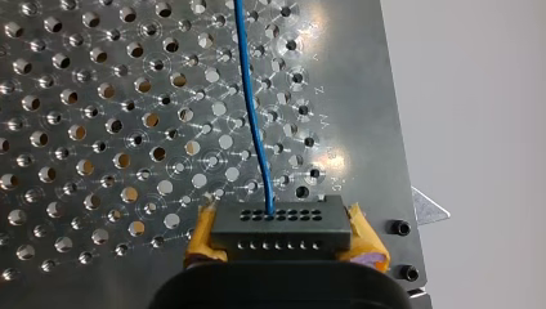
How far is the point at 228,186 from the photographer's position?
0.232m

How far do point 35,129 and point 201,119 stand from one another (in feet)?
0.295

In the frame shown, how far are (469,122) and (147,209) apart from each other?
22.9 centimetres

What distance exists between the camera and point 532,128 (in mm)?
299

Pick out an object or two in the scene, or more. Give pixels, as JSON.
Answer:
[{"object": "black connector", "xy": [281, 225]}]

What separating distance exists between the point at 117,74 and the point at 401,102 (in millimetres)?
185

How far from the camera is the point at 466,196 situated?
0.280m

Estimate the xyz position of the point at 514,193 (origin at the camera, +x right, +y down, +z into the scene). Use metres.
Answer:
(0.179, 0.021, 0.292)

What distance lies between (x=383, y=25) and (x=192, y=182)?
0.154 metres

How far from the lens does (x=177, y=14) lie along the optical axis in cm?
22.5

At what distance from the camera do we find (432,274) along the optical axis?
277 mm

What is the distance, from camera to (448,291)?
0.279 metres

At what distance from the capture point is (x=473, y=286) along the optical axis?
28.2 cm

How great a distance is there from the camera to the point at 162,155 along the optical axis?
22.6 centimetres

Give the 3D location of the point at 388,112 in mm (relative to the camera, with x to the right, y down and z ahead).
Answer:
(73, -34, 248)

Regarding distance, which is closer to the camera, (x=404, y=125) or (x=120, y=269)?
(x=120, y=269)

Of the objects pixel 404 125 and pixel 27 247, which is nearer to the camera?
pixel 27 247

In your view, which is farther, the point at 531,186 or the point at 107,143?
the point at 531,186
